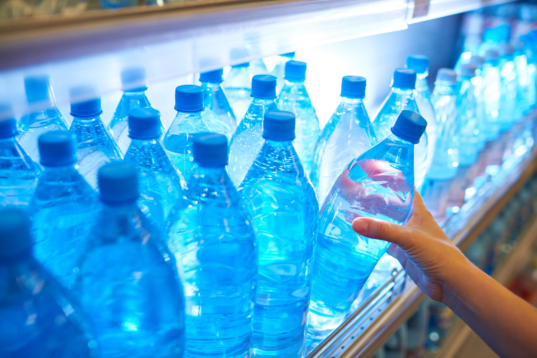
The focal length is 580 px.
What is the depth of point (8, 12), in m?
0.375
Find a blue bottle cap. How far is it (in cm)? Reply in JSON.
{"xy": [118, 183], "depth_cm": 40.2}
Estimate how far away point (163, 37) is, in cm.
41.4
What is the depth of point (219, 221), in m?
0.483
